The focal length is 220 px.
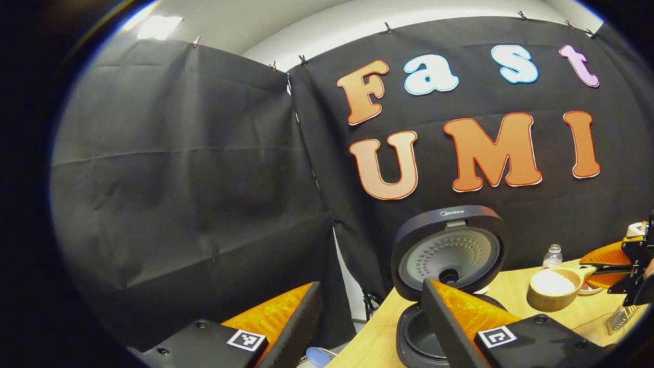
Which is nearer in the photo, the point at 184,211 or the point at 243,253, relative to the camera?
the point at 184,211

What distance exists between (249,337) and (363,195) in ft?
3.420

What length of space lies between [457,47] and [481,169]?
0.636 metres

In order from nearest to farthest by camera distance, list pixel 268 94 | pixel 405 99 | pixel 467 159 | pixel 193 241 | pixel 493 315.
pixel 493 315 < pixel 193 241 < pixel 467 159 < pixel 405 99 < pixel 268 94

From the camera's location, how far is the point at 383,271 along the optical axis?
1142 millimetres

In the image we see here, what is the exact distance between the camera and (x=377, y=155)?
3.150 ft

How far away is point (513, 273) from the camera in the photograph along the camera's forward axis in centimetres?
52.2

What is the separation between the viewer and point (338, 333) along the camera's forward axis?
105.8 centimetres

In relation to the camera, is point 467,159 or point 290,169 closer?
point 467,159

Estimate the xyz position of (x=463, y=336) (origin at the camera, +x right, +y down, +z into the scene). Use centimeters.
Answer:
(5.5, 7.7, 5.5)

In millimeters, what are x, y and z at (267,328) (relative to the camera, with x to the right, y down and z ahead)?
(-34, 79, 80)

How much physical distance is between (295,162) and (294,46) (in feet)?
3.693

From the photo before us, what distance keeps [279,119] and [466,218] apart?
3.387ft

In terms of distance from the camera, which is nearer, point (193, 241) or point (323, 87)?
point (193, 241)

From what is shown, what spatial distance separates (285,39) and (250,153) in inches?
54.38

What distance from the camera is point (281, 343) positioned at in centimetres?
6.7

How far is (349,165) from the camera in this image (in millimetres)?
1109

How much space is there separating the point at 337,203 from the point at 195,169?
758 mm

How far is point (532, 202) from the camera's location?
517mm

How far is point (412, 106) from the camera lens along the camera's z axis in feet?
2.674

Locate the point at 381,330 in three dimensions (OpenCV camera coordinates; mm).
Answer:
(141, 513, 498)

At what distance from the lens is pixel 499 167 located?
598 millimetres

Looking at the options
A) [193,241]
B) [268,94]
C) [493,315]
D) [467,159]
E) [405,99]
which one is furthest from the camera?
[268,94]
